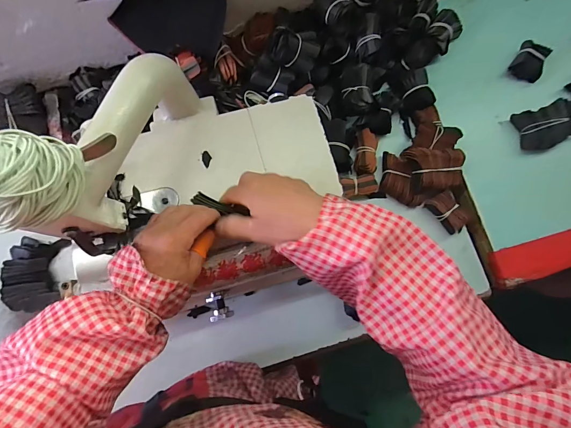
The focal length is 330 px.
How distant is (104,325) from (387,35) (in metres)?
0.570

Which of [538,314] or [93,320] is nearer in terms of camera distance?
[93,320]

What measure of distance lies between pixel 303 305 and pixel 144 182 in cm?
30.6

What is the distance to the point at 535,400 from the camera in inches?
9.00

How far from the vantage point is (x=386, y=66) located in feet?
1.823

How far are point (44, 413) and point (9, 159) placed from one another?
186 mm

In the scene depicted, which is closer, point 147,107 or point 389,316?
point 389,316

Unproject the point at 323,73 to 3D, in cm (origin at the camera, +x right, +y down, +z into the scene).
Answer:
(6.6, -24.3, 56.7)

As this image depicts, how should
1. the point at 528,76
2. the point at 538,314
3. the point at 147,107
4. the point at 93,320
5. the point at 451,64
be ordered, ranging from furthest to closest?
the point at 538,314 > the point at 451,64 > the point at 528,76 > the point at 147,107 > the point at 93,320

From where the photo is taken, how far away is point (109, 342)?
287mm

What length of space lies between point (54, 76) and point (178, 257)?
455mm

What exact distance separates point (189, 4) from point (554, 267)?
669 mm

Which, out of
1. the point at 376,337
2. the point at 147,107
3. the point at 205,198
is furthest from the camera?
the point at 205,198

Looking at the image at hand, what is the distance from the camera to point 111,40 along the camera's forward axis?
1.670 feet

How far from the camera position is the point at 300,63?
0.530m

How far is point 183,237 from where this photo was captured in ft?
1.056

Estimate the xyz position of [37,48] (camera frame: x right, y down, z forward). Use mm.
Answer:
(-367, -246, 485)

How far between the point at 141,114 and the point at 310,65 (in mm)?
315

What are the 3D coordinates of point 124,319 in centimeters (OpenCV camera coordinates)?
(-14.4, 9.4, 29.2)

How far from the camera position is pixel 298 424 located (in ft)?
0.974

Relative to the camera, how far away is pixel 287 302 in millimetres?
542

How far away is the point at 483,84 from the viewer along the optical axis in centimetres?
63.1
